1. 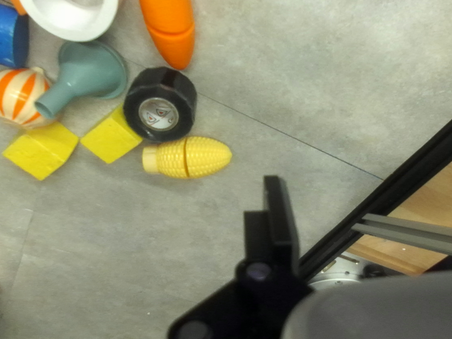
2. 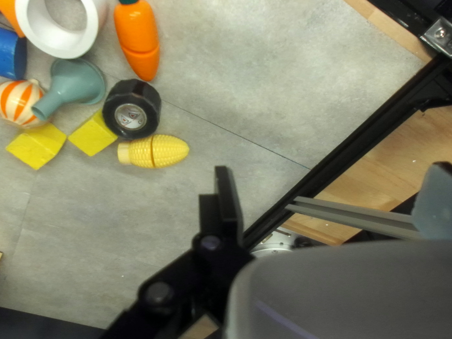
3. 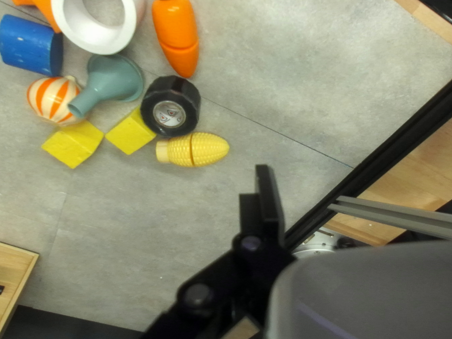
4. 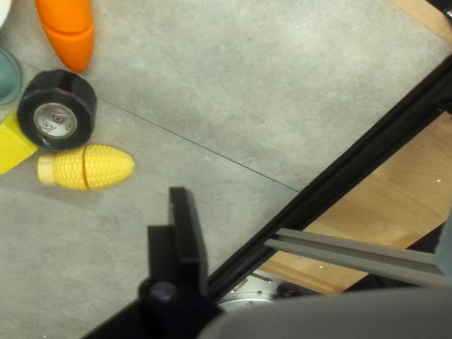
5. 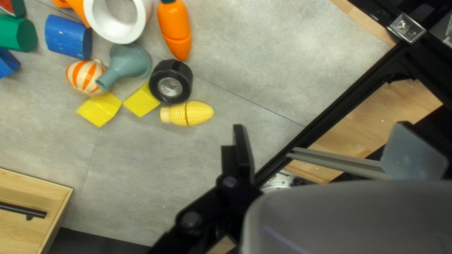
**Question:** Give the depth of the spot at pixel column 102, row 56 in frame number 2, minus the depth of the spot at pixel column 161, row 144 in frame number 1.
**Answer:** -5.7 centimetres

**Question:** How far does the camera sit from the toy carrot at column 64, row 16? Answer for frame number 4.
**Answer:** about 27.7 centimetres

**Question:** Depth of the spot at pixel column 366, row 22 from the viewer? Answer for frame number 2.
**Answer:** about 30.9 centimetres

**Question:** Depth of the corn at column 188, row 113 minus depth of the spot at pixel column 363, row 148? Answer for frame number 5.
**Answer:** about -7.9 centimetres

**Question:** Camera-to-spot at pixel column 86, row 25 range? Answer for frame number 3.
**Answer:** about 29.4 centimetres

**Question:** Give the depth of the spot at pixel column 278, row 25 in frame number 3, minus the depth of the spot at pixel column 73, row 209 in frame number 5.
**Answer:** -34.7 centimetres

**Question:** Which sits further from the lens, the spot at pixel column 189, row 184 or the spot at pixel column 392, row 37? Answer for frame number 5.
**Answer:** the spot at pixel column 189, row 184

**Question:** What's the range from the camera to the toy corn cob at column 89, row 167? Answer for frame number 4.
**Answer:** about 35.5 centimetres

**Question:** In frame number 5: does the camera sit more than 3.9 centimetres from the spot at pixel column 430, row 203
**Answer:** yes

